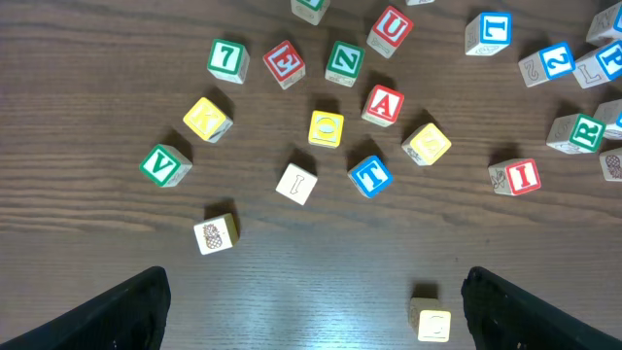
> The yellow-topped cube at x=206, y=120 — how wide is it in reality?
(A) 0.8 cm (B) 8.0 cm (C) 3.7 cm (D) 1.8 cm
(C)
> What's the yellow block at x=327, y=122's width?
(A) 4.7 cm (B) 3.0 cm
(B)
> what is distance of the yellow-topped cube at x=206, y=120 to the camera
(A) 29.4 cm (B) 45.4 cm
(A)
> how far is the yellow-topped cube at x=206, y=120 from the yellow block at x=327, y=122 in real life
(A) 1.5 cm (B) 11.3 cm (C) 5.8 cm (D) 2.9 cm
(B)
